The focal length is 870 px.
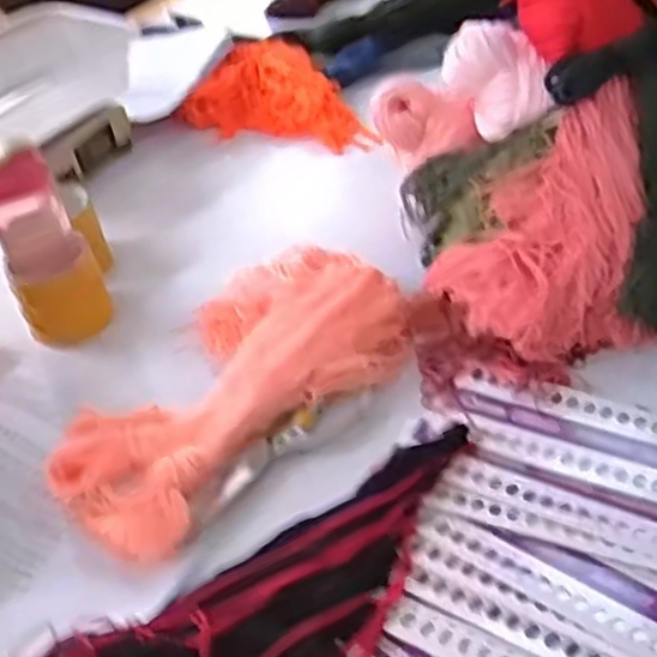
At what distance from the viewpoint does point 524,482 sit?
2.134 feet

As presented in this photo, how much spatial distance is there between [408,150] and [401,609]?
0.472 meters

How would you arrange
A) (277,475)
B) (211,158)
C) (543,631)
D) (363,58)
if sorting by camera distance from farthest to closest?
(363,58) → (211,158) → (277,475) → (543,631)

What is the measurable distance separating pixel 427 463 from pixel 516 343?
0.468 ft

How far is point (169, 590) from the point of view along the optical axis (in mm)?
610

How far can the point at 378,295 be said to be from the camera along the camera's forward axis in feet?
2.542

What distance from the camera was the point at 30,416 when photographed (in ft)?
2.470

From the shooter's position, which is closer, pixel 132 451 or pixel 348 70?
pixel 132 451

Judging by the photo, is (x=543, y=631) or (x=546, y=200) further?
(x=546, y=200)

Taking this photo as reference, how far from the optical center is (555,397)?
28.02 inches

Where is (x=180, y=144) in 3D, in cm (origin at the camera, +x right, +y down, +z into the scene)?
(-19.4, -24.1, 114.8)

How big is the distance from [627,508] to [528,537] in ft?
0.245

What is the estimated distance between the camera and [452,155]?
2.721ft

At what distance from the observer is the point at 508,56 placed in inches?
30.12

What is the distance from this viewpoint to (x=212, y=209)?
1.054m

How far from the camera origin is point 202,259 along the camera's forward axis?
3.149ft

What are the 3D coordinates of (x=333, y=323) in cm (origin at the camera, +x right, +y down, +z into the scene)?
(0.4, -0.4, 73.4)

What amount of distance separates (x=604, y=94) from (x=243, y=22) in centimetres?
81.9

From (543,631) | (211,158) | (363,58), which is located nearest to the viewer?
(543,631)

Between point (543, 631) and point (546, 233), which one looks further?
point (546, 233)

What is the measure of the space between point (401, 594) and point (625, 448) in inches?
8.28

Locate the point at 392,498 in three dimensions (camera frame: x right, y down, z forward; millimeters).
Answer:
(47, 125, 642)

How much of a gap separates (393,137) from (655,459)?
1.305 ft
